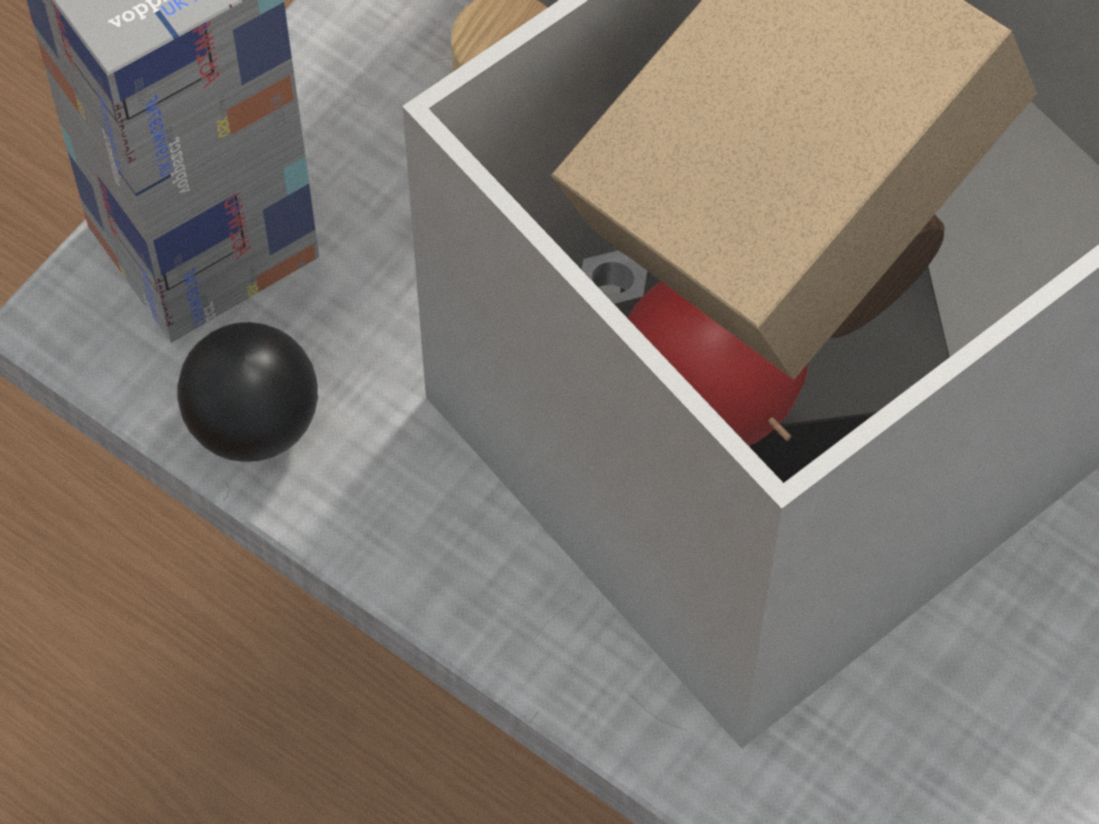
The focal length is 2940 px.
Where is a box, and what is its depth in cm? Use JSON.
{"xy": [794, 154], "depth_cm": 100.8}
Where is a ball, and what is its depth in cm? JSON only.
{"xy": [247, 392], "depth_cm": 116.0}
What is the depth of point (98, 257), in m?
1.25
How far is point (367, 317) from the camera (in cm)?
123.7
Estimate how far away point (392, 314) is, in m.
1.24
